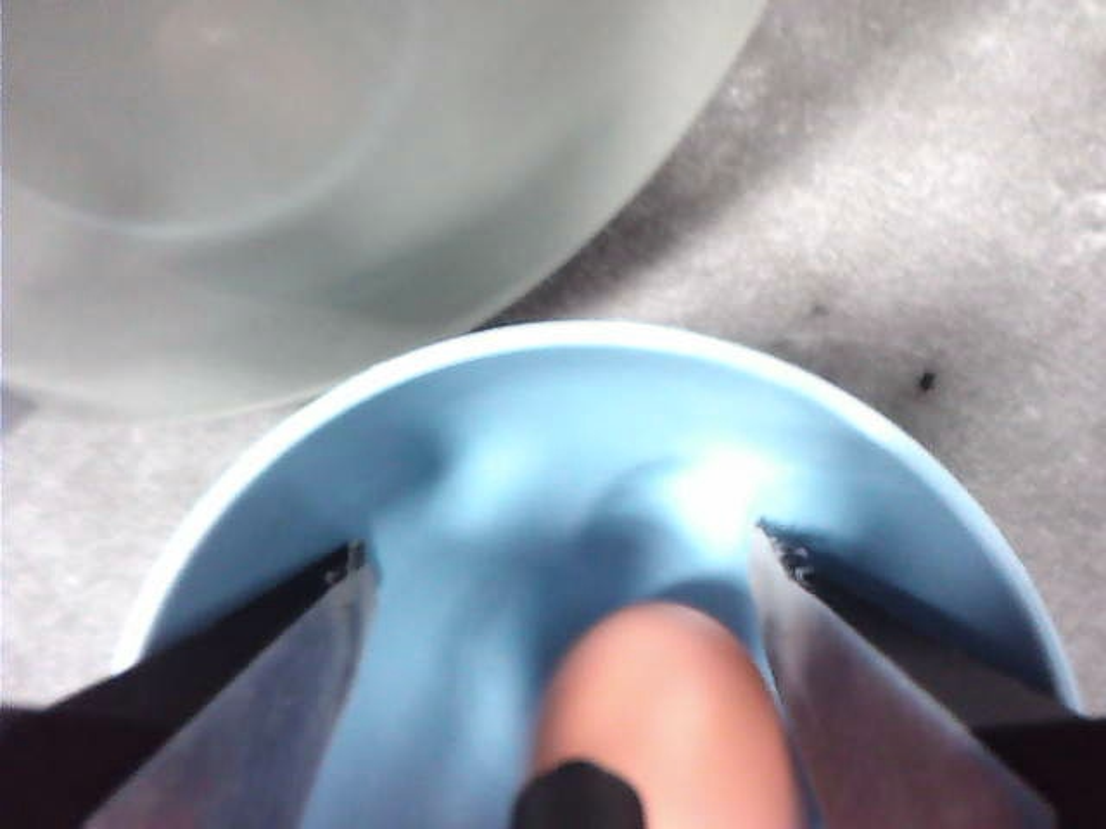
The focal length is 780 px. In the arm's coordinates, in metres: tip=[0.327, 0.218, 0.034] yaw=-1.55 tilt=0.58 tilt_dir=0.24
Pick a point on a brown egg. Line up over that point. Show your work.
Brown egg: at (666, 708)
Going straight down, the gripper lands at: (571, 562)
Error right in the image ≈ 0.018 m
Error up in the image ≈ -0.019 m
Image right, in the arm's axes = (cos(yaw), sin(yaw)) = (cos(-1.55), sin(-1.55)) = (0.021, -1.000)
Image up, in the arm's axes = (-sin(yaw), cos(yaw)) = (1.000, 0.021)
Move = error right × image right + error up × image up = 0.018 × (0.021, -1.000) + (-0.019) × (1.000, 0.021) = (-0.019, -0.018) m
Target = tip + move = (0.327, 0.218) + (-0.019, -0.018) = (0.308, 0.200) m
Length of the move = √((-0.019)² + (-0.018)²) = 0.026 m
Lined up before moving (within 0.02 m)? 0.026 ≥ 0.02, so no
